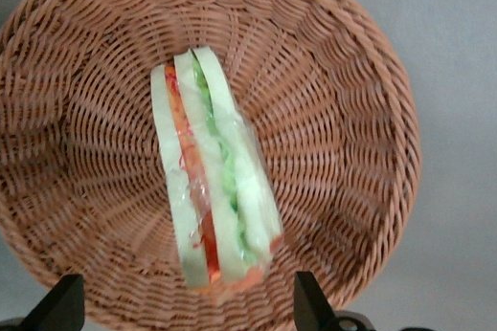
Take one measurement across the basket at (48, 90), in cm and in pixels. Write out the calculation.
Actual size ≈ 28.6 cm
Edges: (14, 12), (381, 268)
Size in pixels = √((381 - 14)² + (268 - 12)²) = 447 px
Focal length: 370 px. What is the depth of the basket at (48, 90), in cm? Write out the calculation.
Distance from the camera = focal length · actual size / size in pixels = 370 · 28.6 / 447 = 23.7 cm
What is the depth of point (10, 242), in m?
0.263
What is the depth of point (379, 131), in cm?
24.3
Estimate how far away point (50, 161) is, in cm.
28.3
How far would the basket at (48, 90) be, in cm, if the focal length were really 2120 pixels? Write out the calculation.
Distance from the camera = focal length · actual size / size in pixels = 2120 · 28.6 / 447 = 135.6 cm
